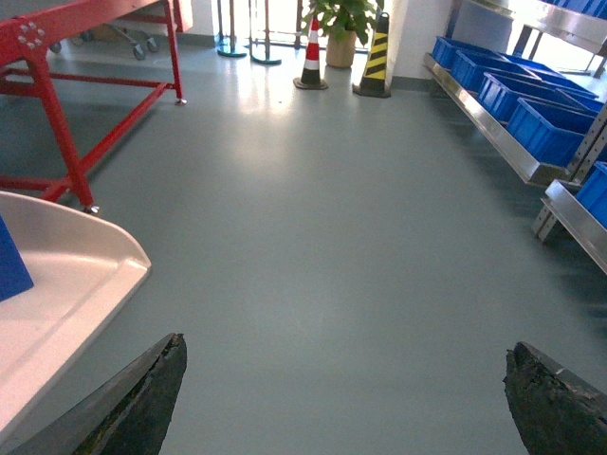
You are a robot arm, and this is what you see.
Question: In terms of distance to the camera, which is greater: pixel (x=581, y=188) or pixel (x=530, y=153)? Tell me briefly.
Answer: From the camera's viewpoint, the farther of pixel (x=581, y=188) and pixel (x=530, y=153) is pixel (x=530, y=153).

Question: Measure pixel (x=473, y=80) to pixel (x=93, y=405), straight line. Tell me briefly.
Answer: From pixel (x=473, y=80) to pixel (x=93, y=405) it is 9.6 feet.

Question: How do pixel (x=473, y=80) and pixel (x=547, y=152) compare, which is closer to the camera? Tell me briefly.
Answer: Between pixel (x=547, y=152) and pixel (x=473, y=80), the nearer to the camera turns out to be pixel (x=547, y=152).

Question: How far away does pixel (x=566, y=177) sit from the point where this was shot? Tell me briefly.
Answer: Along the camera's viewing axis, pixel (x=566, y=177) is 5.7 feet out.

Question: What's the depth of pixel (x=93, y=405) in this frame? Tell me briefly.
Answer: In this image, the depth of pixel (x=93, y=405) is roughly 0.2 feet.

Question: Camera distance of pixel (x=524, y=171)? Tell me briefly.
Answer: The camera sees pixel (x=524, y=171) at a depth of 6.0 feet.

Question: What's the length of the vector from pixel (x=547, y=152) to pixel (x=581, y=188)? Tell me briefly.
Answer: Pixel (x=547, y=152) and pixel (x=581, y=188) are 1.1 feet apart.

